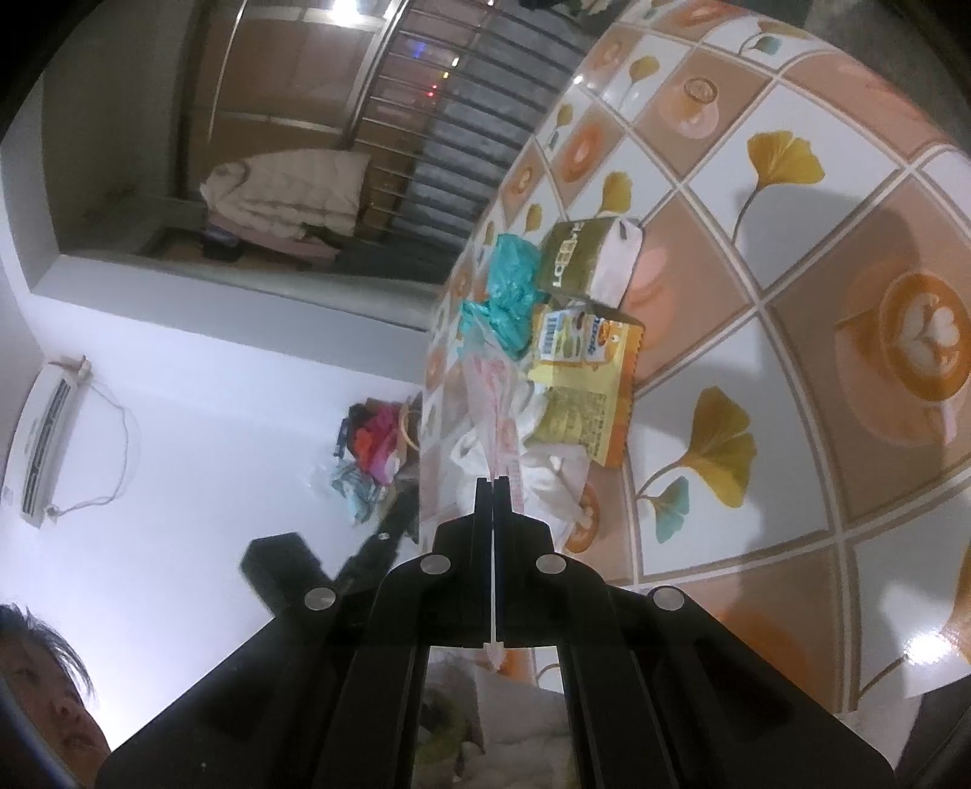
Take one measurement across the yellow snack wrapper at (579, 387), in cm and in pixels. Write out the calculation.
Physical span ~ 7.4 cm
Edge pixels: (572, 443), (590, 313)
Span in the image = sqrt((590 - 572)**2 + (443 - 313)**2) = 131 px
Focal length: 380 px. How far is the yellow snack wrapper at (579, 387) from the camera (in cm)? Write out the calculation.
Depth = focal length * physical span / span in the image = 380 * 7.4 / 131 = 21.5 cm
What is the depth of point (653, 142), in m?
0.18
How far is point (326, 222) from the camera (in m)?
1.68
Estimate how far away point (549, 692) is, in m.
0.17
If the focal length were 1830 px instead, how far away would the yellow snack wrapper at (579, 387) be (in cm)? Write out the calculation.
Depth = focal length * physical span / span in the image = 1830 * 7.4 / 131 = 103.4 cm
